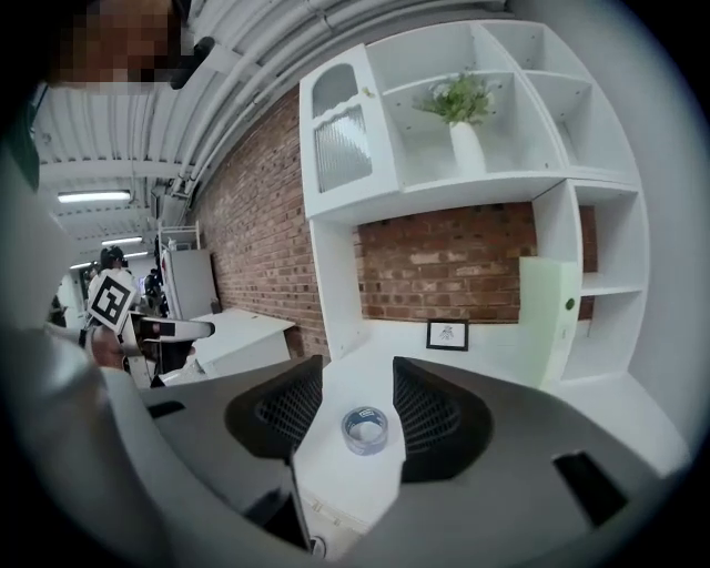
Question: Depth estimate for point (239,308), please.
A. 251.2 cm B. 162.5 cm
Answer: B

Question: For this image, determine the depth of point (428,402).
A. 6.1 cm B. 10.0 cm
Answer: A

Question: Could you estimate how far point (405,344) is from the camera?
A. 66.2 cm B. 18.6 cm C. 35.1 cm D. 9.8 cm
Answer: A

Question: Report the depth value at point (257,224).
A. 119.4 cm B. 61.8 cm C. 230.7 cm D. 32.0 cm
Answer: A

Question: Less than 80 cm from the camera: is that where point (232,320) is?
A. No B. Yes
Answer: A

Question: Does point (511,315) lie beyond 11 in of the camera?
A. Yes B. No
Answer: A

